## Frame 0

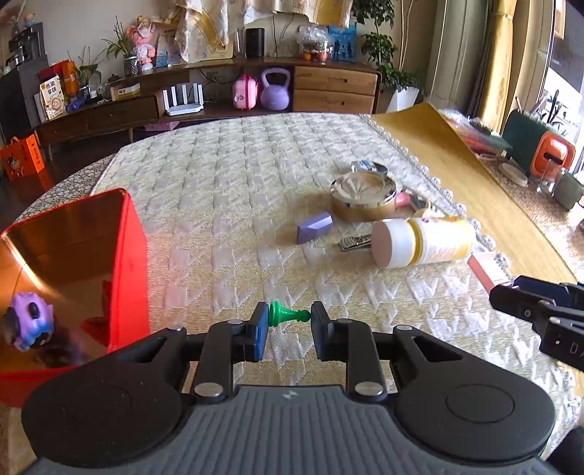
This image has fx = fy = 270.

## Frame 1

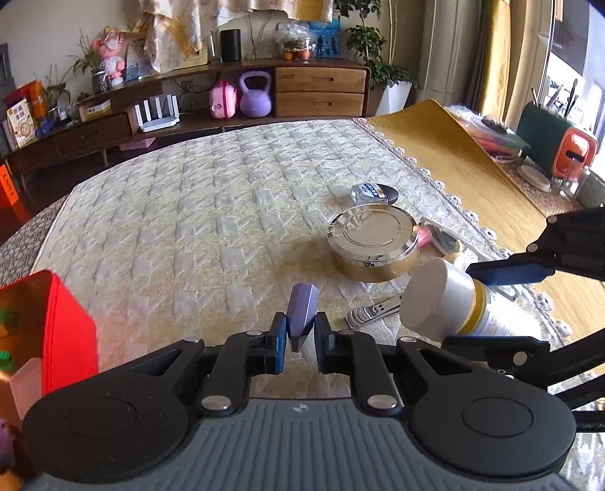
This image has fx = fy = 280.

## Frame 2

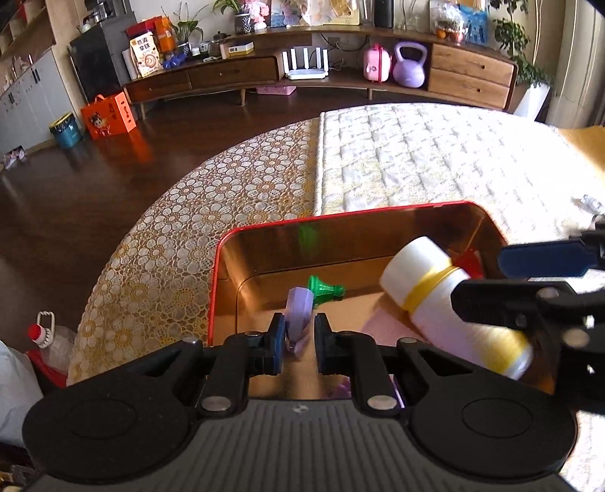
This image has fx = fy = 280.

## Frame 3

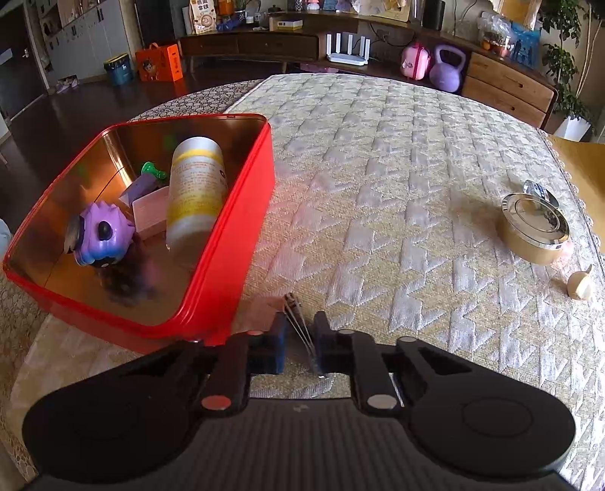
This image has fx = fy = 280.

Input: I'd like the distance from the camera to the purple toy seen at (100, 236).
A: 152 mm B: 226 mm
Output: A
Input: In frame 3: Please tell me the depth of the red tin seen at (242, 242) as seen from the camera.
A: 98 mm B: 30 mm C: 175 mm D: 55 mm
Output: C
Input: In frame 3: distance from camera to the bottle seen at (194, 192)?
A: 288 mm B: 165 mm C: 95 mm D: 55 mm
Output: B
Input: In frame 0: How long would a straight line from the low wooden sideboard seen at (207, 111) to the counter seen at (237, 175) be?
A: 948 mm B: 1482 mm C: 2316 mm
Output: B
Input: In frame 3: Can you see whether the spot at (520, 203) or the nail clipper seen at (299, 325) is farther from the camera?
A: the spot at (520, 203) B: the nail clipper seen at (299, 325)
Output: A
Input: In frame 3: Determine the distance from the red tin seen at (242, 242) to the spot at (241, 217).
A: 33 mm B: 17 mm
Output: B
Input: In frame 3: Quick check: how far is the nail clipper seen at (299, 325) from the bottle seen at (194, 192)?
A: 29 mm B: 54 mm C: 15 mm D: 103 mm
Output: D
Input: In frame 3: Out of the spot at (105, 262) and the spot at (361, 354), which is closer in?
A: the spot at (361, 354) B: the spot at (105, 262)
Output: A
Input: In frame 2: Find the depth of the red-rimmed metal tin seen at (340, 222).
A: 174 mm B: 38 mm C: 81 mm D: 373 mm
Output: A
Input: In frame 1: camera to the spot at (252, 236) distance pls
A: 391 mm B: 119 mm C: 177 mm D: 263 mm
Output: D
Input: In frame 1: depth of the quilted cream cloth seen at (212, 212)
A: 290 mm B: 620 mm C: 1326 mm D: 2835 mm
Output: A
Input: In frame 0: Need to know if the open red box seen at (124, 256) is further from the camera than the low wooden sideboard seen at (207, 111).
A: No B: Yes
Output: A
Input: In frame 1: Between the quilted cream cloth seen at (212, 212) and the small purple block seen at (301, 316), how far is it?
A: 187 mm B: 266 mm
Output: A
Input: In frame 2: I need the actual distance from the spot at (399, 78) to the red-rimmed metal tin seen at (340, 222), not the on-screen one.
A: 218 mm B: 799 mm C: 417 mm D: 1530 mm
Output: D
